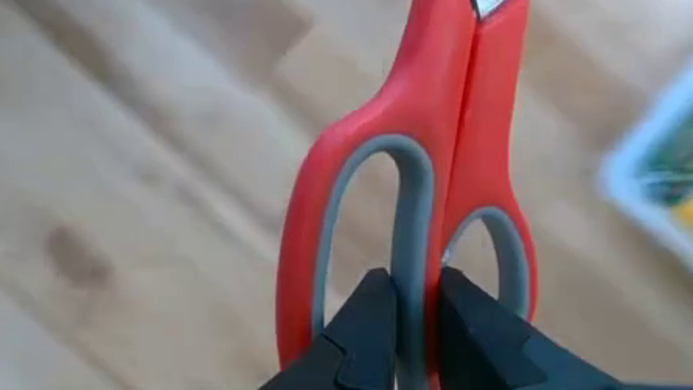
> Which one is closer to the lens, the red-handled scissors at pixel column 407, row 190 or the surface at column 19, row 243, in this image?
Should be the red-handled scissors at pixel column 407, row 190.
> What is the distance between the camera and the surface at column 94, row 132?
Approximately 9 inches.
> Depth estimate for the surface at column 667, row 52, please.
Roughly 9 inches from the viewpoint.
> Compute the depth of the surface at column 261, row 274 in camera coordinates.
That's 9 inches.
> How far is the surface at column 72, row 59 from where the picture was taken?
Somewhere near 9 inches.
